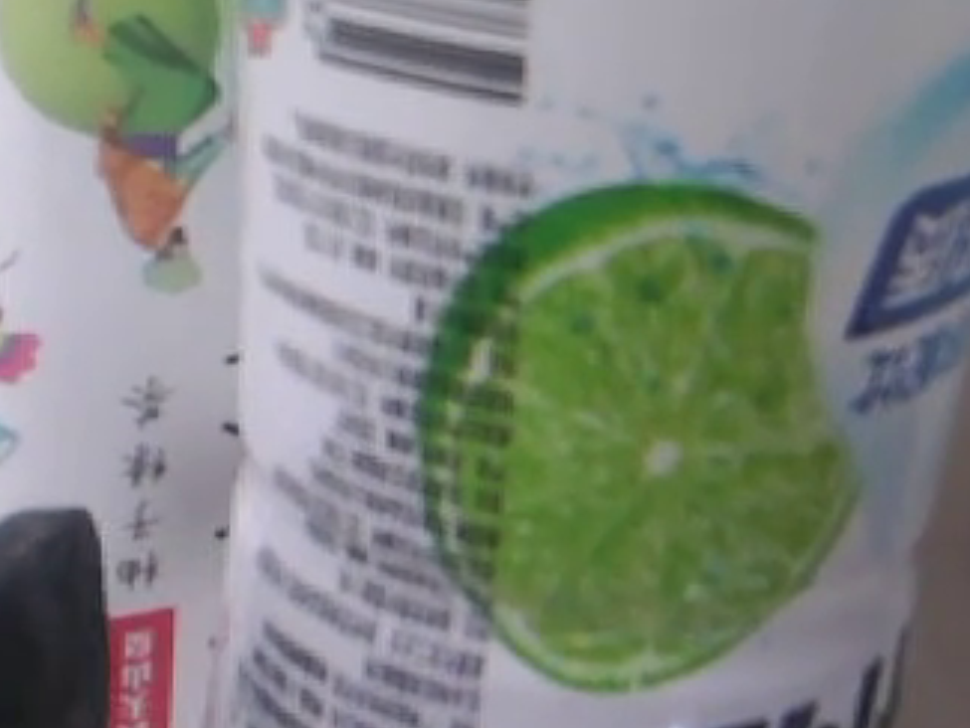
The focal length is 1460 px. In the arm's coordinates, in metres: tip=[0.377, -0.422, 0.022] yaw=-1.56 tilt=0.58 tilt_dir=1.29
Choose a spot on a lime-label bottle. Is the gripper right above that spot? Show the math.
Lime-label bottle: pixel (643, 452)
Where the gripper would land: (627, 623)
Offset right in the image ≈ 0.011 m
Offset up in the image ≈ 0.022 m
Image right, in the arm's axes = (cos(yaw), sin(yaw)) = (cos(-1.56), sin(-1.56)) = (0.011, -1.000)
Image up, in the arm's axes = (-sin(yaw), cos(yaw)) = (1.000, 0.011)
Move = offset right × image right + offset up × image up = 0.011 × (0.011, -1.000) + 0.022 × (1.000, 0.011) = (0.022, -0.011) m
Goal = tip + move = (0.377, -0.422) + (0.022, -0.011) = (0.399, -0.433) m
Distance to move = √(0.022² + (-0.011)²) = 0.025 m
Lined up (within 0.02 m)? 0.025 ≥ 0.02, so no
